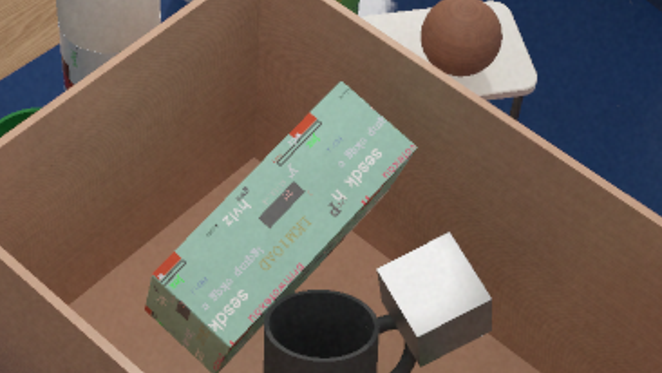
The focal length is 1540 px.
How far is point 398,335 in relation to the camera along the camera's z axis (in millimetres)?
1144

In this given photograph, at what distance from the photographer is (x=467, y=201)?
1070 mm

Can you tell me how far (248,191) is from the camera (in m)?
0.958

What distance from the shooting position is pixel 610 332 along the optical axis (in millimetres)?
1045

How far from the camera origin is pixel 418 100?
1040 mm
